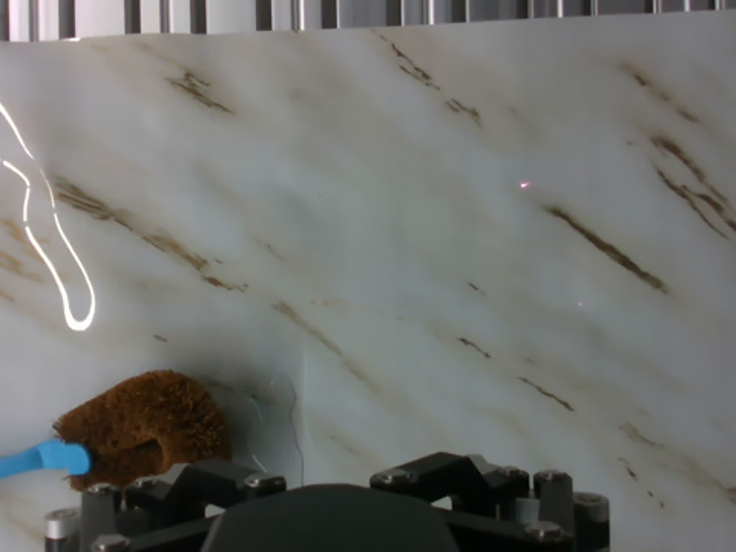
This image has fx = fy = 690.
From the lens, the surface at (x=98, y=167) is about 0.41 metres away.
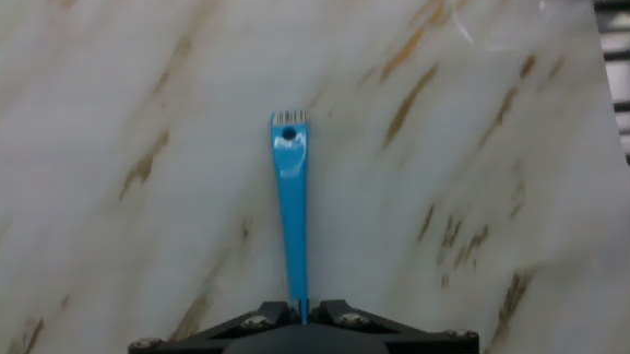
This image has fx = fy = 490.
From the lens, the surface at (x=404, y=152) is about 0.34 metres away.
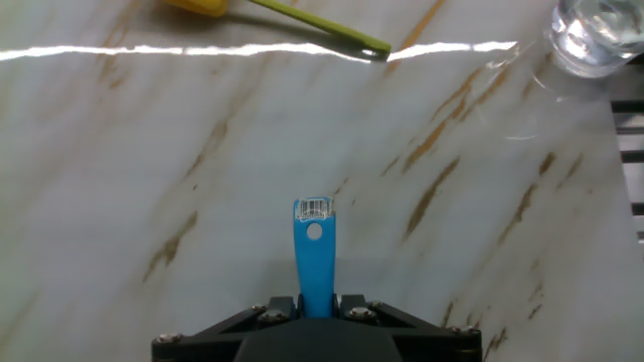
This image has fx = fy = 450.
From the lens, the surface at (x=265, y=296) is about 0.31 metres away.
